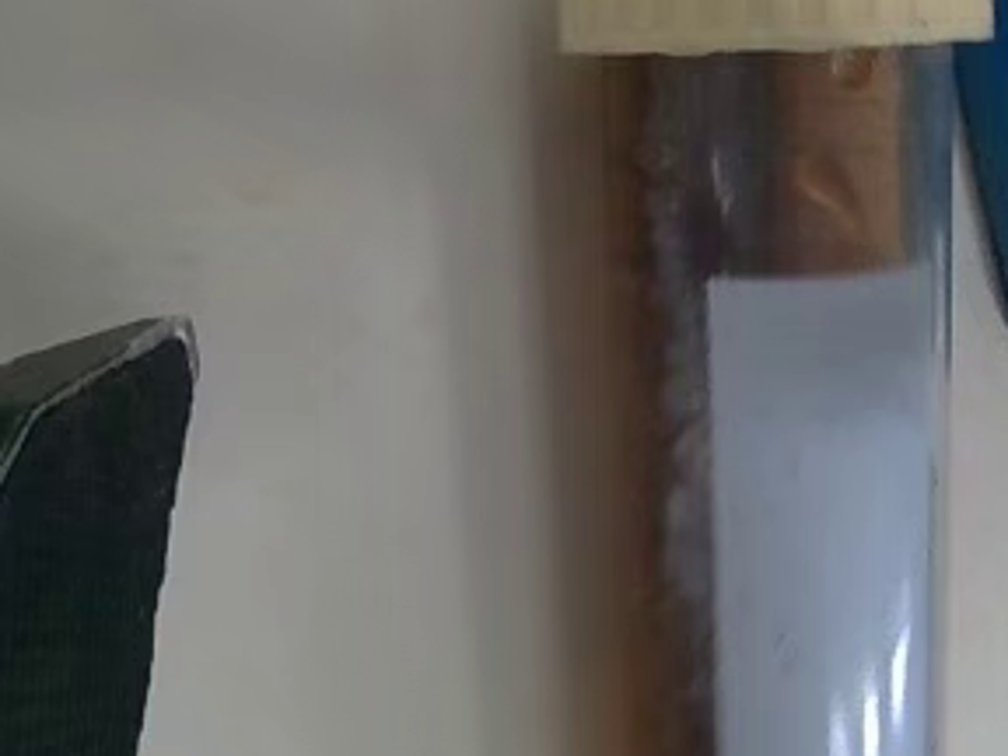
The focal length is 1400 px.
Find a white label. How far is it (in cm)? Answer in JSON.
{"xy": [824, 365], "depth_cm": 11.3}
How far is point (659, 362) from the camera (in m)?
0.117
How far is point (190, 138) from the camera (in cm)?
11.3
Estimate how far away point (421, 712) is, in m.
0.129
